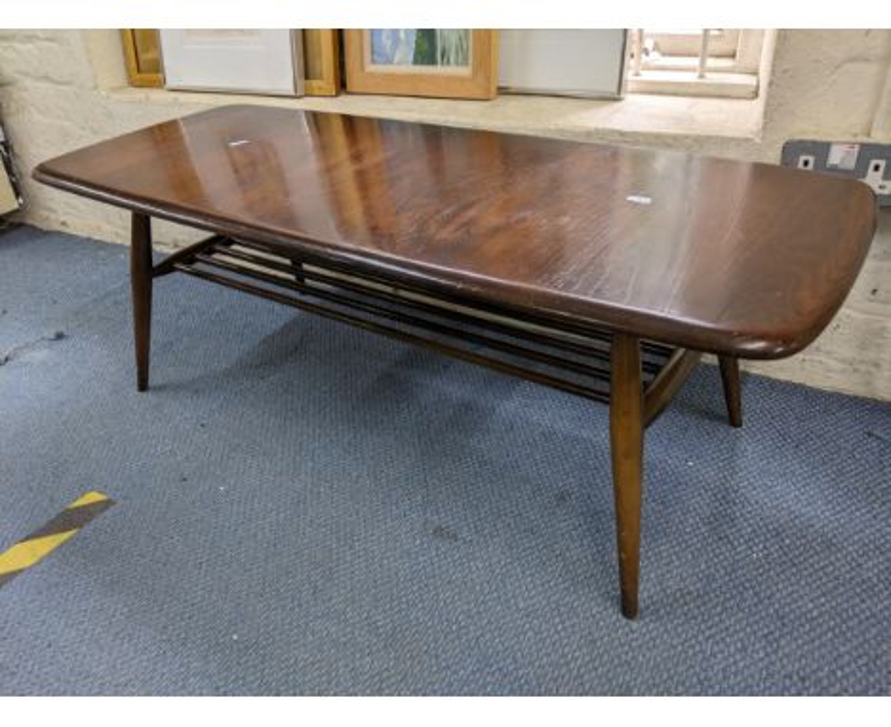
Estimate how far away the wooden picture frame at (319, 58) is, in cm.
207.2
